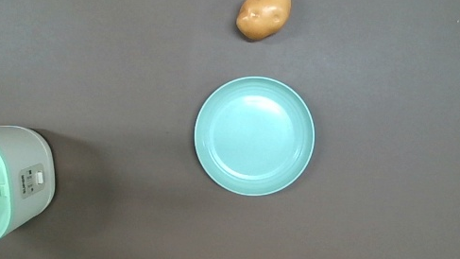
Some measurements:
width of the green plate? Measure in mm. Return JSON.

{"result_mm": 198}

Between the potato at pixel <264, 10> and the green plate at pixel <254, 129>, how far is it? Measure in mm. Return JSON.

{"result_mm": 189}

